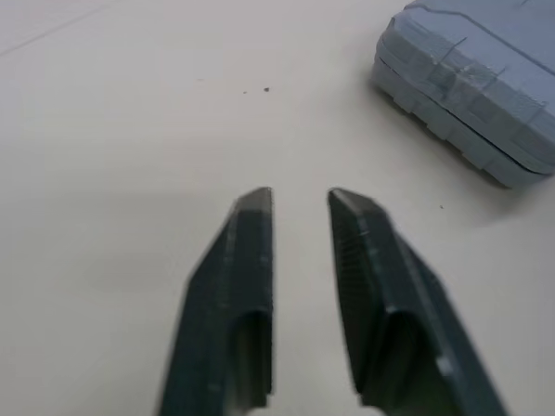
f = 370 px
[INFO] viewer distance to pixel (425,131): 20.6 cm
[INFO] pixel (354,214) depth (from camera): 7.5 cm
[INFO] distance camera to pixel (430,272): 6.5 cm
